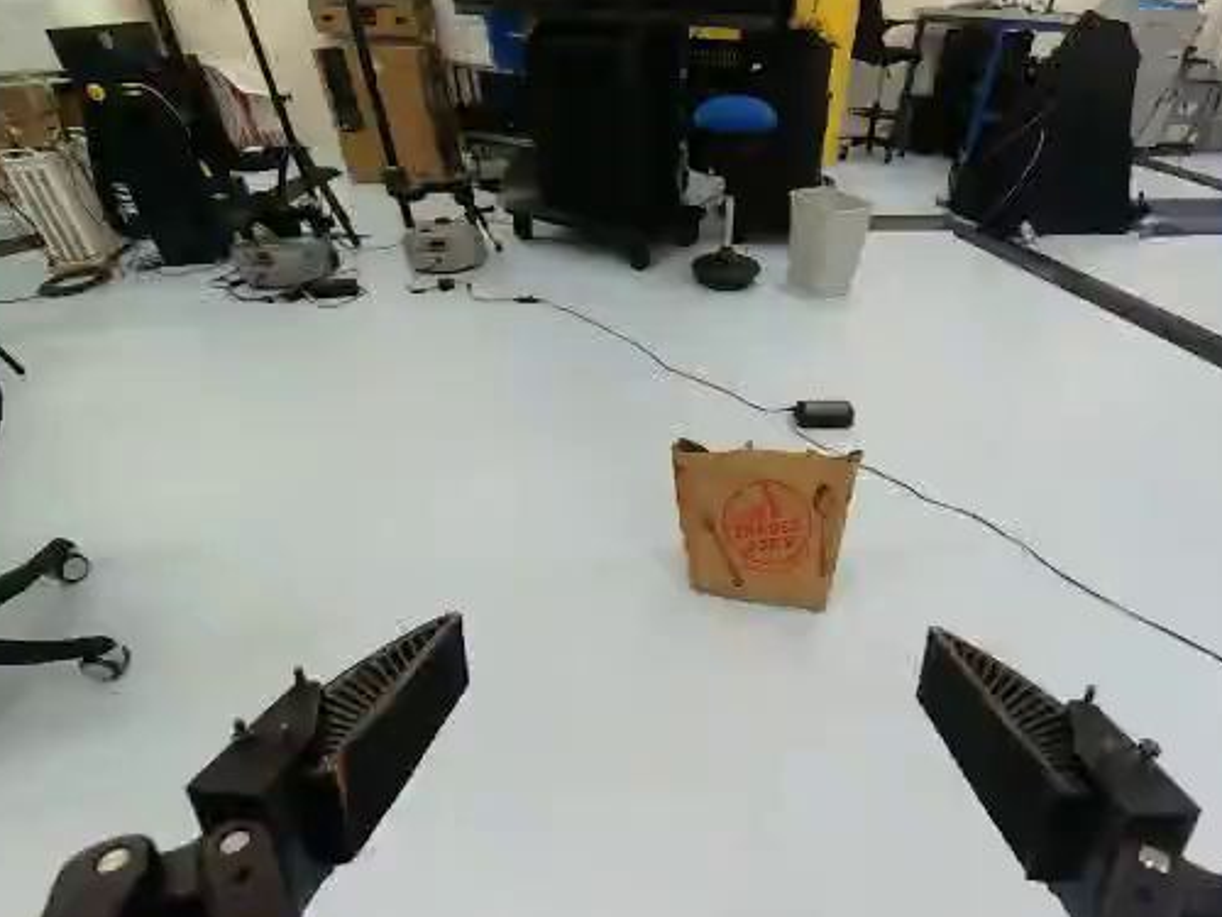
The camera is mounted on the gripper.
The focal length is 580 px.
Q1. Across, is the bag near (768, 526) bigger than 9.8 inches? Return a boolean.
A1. true

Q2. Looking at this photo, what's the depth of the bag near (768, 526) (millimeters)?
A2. 1203 millimeters

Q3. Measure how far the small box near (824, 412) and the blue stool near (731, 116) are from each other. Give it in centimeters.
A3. 115.2 centimeters

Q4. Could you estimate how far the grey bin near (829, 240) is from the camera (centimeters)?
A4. 243.3 centimeters

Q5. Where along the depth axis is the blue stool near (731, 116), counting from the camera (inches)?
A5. 81.0 inches

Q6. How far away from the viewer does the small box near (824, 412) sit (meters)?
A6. 1.794 meters

